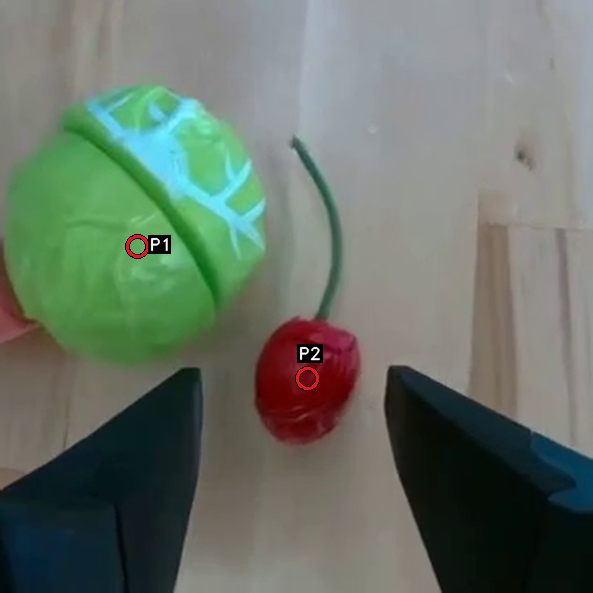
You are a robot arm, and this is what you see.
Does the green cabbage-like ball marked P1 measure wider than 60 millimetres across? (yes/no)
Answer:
no
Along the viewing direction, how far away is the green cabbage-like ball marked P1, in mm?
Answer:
93
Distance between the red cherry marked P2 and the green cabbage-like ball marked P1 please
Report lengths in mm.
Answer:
42
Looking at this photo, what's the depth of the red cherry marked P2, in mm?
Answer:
106
